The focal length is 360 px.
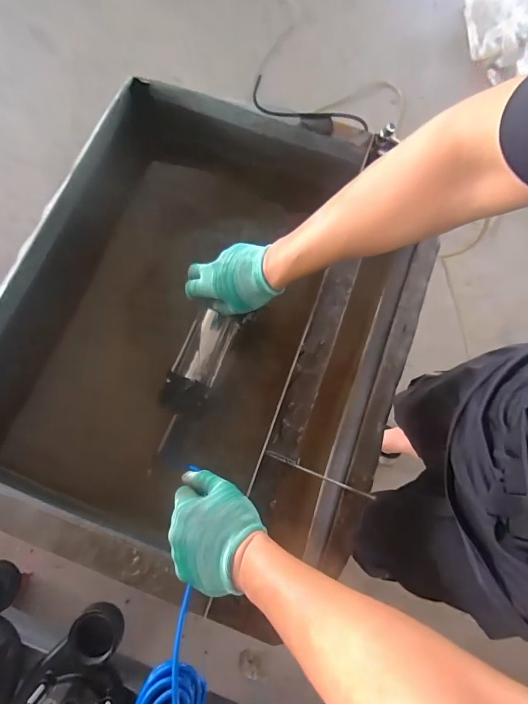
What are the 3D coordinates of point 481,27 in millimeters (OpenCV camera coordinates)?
(937, -1415, 1805)

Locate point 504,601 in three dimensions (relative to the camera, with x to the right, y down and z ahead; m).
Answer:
(0.266, 0.282, 0.414)

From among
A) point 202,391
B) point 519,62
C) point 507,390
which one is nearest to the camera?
point 507,390

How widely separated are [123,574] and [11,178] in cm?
159.9

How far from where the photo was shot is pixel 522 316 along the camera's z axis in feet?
4.995

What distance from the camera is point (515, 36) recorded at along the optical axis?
71.34 inches

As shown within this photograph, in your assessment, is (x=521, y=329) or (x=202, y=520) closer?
(x=202, y=520)

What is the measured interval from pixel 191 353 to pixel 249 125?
409 millimetres

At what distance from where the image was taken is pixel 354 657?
22.5 cm

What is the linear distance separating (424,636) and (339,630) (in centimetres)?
5.4

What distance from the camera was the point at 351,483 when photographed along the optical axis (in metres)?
0.477

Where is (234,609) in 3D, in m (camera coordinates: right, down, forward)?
(-0.037, 0.315, 0.419)

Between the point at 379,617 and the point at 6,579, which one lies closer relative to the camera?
the point at 379,617

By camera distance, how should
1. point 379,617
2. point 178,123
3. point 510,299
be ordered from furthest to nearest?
point 510,299 > point 178,123 > point 379,617

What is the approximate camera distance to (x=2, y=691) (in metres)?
0.352

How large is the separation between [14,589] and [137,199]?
629 millimetres

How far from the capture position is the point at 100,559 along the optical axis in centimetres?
41.1

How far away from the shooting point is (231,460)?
1.988 ft

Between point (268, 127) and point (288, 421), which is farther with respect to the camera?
point (268, 127)

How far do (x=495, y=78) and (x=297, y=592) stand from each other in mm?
2281

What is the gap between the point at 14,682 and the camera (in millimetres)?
366

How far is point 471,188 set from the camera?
33.7cm

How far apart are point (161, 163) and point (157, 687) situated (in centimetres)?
87.2
